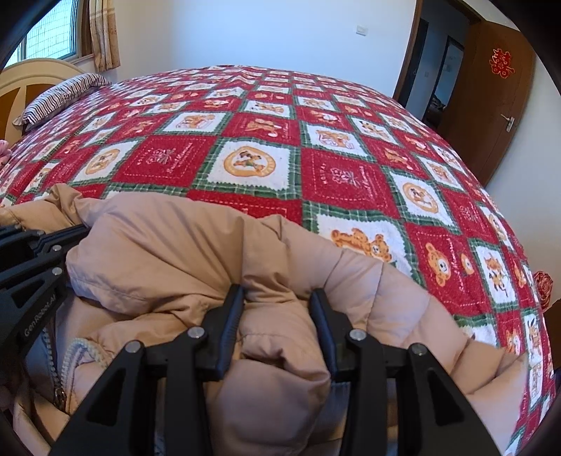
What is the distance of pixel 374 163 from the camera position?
230mm

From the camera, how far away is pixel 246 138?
0.747 feet

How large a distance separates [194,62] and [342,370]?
2.05m

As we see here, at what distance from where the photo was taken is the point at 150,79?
623 mm

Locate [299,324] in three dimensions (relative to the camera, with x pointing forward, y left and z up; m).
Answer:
(0.094, -0.012, -0.038)

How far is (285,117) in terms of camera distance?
29.3 cm

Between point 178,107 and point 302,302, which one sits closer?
point 302,302

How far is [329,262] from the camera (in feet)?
0.37

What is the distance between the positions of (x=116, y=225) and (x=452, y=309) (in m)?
0.24

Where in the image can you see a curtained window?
(52,35)

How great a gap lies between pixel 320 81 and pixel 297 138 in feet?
2.01

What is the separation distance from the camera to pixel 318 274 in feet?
0.37

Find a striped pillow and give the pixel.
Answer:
(59, 98)

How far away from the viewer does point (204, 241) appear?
0.11m

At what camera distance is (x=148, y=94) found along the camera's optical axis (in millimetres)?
399

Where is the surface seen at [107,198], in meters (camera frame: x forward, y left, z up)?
(0.152, 0.151, 0.039)

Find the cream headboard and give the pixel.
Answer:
(31, 77)

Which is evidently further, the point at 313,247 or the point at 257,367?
the point at 313,247

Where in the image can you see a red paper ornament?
(501,63)

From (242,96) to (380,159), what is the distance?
288 mm

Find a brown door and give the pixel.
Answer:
(491, 105)

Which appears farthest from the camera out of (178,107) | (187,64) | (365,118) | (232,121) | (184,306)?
(187,64)
